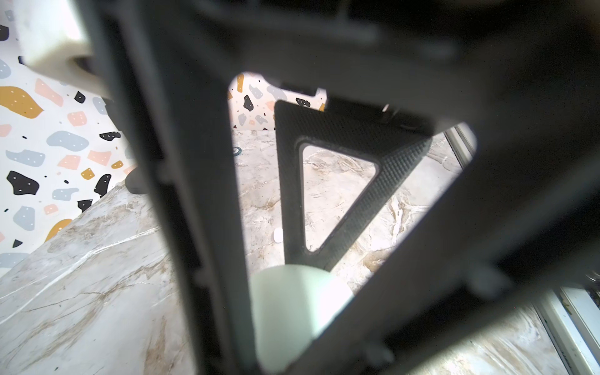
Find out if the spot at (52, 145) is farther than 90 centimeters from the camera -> no
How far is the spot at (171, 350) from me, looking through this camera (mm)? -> 226 millimeters
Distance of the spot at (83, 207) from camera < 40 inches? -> yes
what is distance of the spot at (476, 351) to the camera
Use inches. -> 7.8 inches
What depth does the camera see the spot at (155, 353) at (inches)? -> 8.9 inches
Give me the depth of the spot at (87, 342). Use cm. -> 24.2 centimeters
